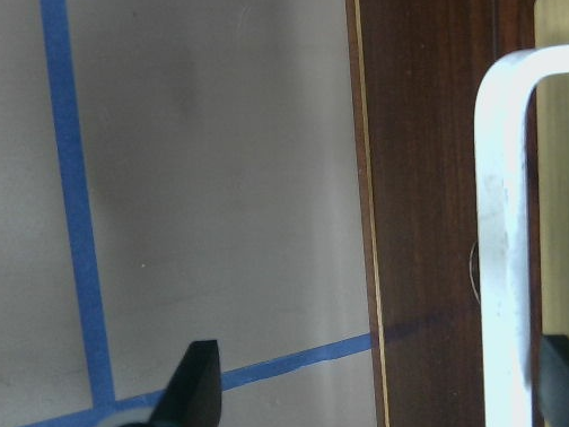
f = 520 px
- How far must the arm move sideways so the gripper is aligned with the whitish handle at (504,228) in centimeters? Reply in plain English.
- For the whitish handle at (504,228): 3.3 centimetres right.
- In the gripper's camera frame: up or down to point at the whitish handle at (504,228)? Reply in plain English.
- That's a move up.
